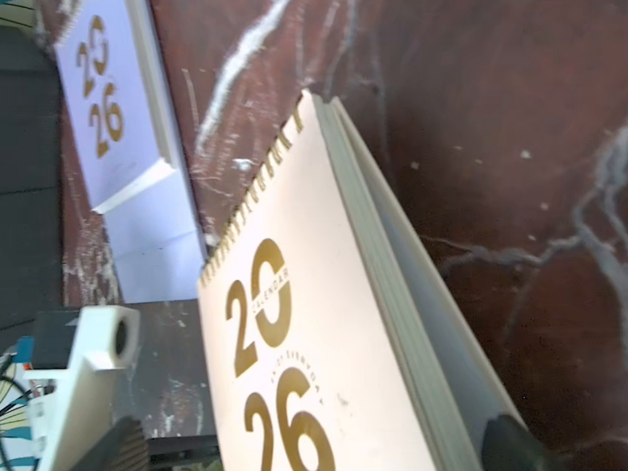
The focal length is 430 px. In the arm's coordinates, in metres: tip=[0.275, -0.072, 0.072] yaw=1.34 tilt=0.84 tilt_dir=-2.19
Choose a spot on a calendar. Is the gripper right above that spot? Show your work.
Calendar: pixel (338, 347)
Spot straight below the gripper: (369, 398)
Error right in the picture ≈ -0.015 m
Error up in the picture ≈ 0.006 m
Picture right, in the arm's axes = (cos(yaw), sin(yaw)) = (cos(1.34), sin(1.34)) = (0.229, 0.973)
Picture up, in the arm's axes = (-sin(yaw), cos(yaw)) = (-0.973, 0.229)
Move = error right * picture right + error up * picture up = -0.015 * (0.229, 0.973) + 0.006 * (-0.973, 0.229) = (-0.009, -0.013) m
Target = tip + move = (0.275, -0.072) + (-0.009, -0.013) = (0.266, -0.085) m
Length of the move = sqrt((-0.009)^2 + (-0.013)^2) = 0.016 m
Lined up (within 0.02 m)? 0.016 < 0.02, so yes
